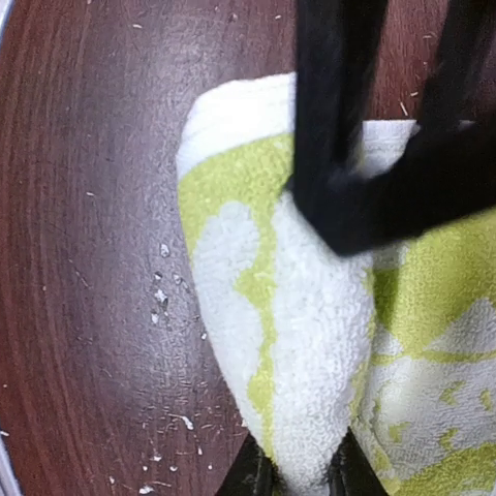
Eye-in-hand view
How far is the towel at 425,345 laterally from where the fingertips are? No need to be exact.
For the towel at 425,345: 4cm right.
